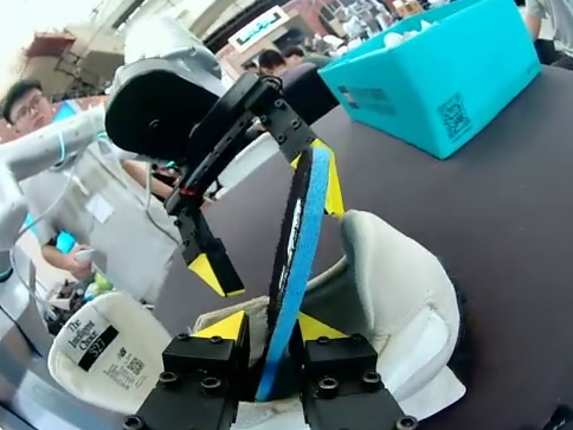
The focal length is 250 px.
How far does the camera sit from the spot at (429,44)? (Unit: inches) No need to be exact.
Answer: 7 inches
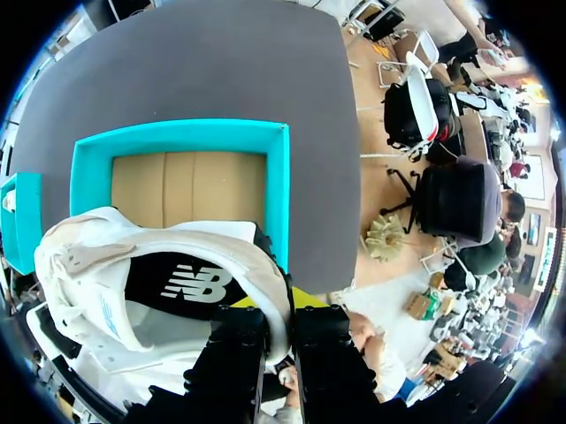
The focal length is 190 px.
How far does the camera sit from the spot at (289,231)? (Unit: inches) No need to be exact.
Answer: 16 inches
